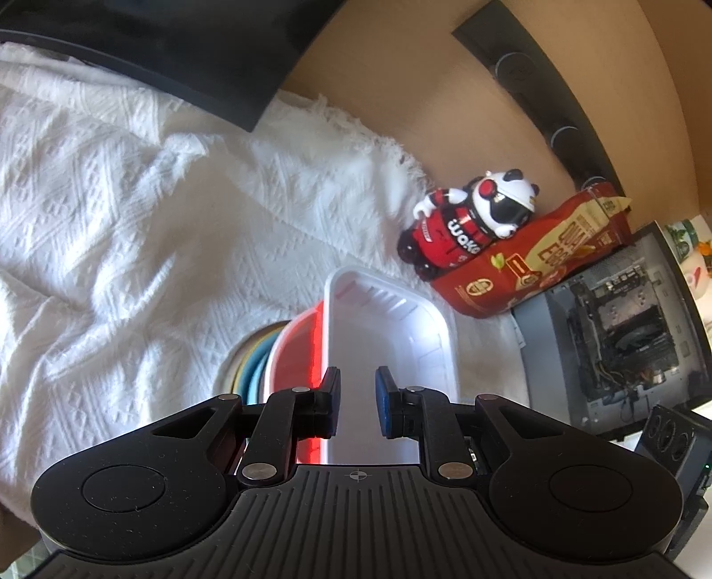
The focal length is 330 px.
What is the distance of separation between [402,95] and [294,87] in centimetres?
15.7

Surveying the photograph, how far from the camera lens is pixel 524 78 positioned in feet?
1.14

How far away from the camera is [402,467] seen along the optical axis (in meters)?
0.06

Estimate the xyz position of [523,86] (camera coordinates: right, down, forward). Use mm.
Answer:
(233, -292, 359)

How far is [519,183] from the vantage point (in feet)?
1.32

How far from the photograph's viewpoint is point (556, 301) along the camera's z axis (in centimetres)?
65.8

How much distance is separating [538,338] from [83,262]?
2.462 feet

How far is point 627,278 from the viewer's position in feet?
1.60

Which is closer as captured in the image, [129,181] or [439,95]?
[129,181]

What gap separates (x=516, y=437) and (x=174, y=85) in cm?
40.7

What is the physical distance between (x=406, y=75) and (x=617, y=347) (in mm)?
591

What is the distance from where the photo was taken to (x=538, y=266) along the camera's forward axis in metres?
0.47

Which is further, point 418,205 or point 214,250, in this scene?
point 418,205

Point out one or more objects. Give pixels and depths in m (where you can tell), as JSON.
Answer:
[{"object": "open computer case", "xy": [614, 325], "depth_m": 0.491}, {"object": "red snack bag", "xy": [534, 258], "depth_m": 0.464}, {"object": "red bowl", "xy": [296, 356]}, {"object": "white rectangular plastic tray", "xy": [392, 339]}]

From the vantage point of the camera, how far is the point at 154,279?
265 mm

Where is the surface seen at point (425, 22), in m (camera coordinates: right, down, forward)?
(0.088, -0.351, 0.317)

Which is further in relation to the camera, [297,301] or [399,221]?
[399,221]

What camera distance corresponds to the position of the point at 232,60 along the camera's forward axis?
261mm
